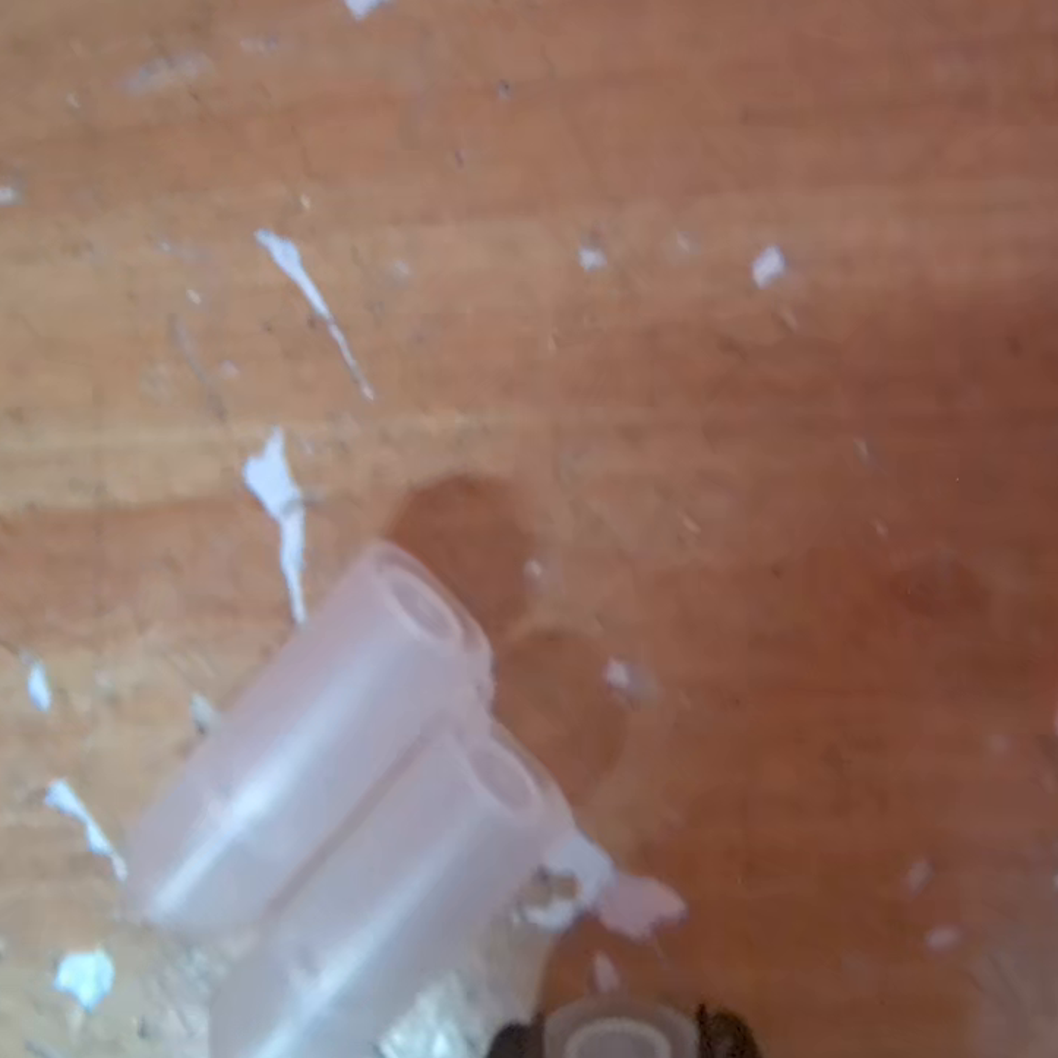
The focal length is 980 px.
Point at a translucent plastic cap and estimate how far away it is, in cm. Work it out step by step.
Location: (376, 672)
Edges: (143, 916), (456, 603)
Apparent size = √((456 - 143)² + (916 - 603)²) = 443 px
Physical size ≈ 4.2 cm
Distance from the camera = focal length × physical size / apparent size = 980 × 4.2 / 443 = 9.3 cm
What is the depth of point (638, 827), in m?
0.098
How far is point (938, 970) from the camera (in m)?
0.095
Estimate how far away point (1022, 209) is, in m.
0.092
